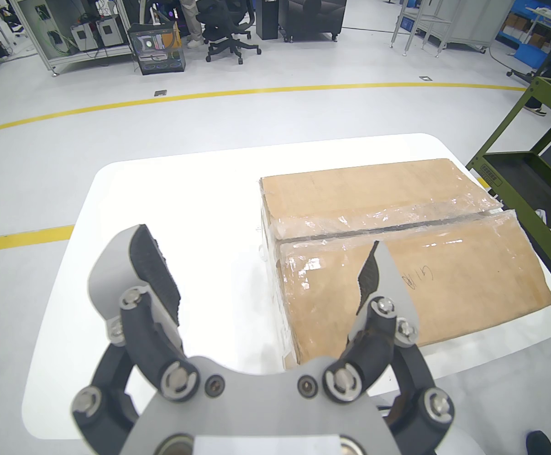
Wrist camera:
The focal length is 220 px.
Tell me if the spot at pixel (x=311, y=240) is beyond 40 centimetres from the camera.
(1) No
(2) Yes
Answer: 1
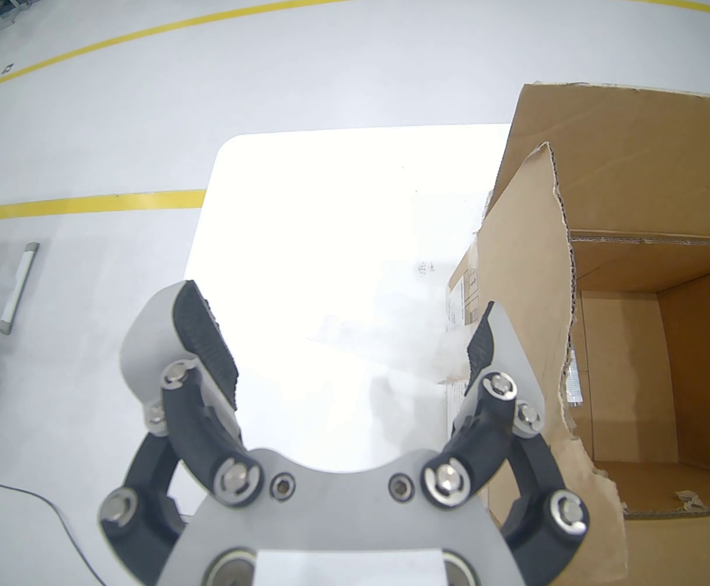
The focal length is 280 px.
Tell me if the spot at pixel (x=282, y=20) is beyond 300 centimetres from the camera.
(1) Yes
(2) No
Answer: 2
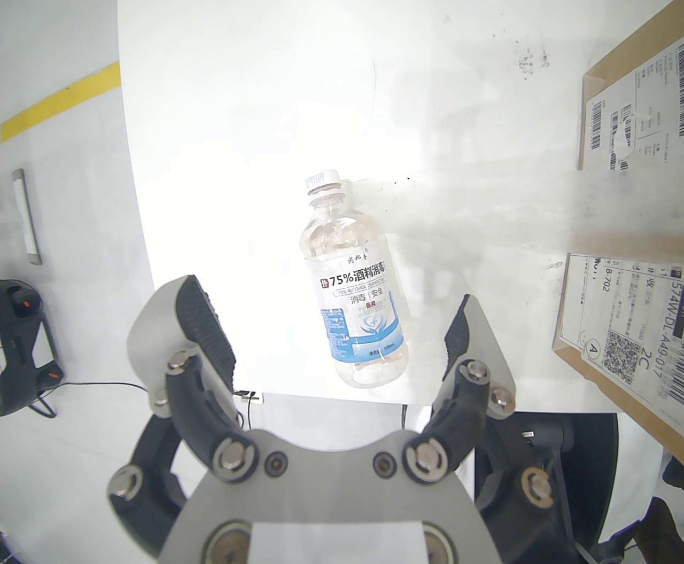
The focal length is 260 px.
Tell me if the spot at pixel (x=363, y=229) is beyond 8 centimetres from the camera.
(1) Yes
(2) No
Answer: 1
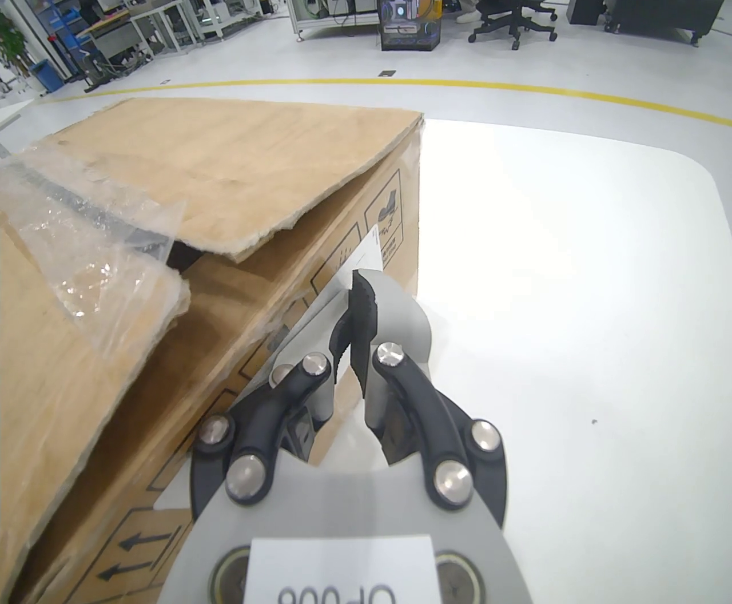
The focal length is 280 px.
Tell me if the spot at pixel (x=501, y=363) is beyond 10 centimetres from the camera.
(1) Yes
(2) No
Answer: 1
